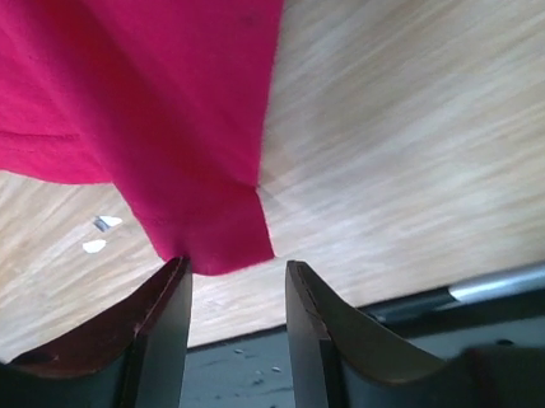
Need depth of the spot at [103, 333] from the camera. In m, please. 0.083
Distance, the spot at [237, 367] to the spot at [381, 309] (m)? 0.132
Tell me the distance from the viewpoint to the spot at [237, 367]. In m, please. 0.307
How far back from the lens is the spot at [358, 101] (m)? 0.126
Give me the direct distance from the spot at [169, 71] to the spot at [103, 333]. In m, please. 0.070
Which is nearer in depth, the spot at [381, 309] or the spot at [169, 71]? spot at [169, 71]
